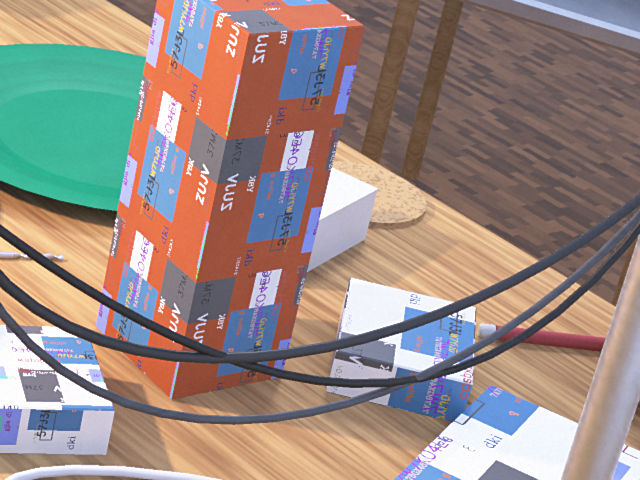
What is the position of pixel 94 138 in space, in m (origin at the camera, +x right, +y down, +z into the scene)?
(-0.145, -0.065, 1.276)

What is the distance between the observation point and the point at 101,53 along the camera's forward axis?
1378 millimetres

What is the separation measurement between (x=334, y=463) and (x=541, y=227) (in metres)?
2.06

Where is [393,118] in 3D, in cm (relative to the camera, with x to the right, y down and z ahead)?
(12.1, -20.1, 328.8)

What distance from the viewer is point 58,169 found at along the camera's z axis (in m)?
1.23

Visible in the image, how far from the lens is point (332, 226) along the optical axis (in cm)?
118.8

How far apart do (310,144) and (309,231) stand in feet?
0.17

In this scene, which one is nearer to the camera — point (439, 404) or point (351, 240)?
point (439, 404)

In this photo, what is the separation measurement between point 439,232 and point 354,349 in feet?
0.75

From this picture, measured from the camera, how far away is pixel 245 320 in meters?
1.03

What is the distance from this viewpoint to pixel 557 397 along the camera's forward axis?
43.88 inches

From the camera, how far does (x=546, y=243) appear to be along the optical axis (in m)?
2.98

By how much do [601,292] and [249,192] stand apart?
6.378ft

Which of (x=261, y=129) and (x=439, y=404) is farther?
(x=439, y=404)

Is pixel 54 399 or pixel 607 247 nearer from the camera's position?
pixel 607 247

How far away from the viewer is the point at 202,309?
100.6 cm

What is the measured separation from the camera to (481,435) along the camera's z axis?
3.420 feet
